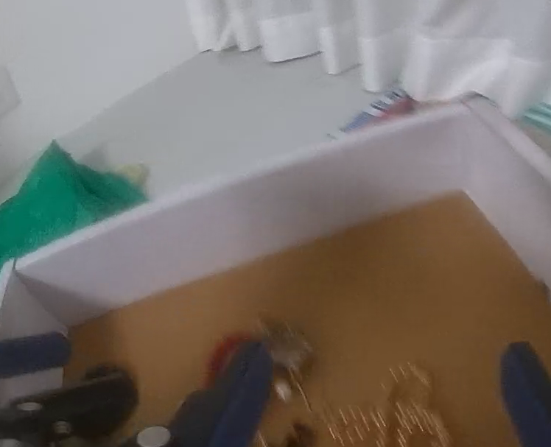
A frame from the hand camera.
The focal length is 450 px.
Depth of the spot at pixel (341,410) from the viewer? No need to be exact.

I'd say 0.30m.

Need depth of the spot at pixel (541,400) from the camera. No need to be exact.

The camera is 0.08m from the spot at pixel (541,400).

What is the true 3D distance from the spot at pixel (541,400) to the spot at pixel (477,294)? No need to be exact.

Approximately 0.28m.

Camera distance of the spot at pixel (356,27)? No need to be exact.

Maybe 0.65m.

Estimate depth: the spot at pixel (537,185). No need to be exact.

Roughly 0.29m from the viewpoint.

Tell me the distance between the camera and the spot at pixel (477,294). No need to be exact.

Depth: 0.33m.

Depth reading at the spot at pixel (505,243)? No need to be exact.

The depth is 0.36m.

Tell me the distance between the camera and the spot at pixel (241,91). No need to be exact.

That's 0.76m.

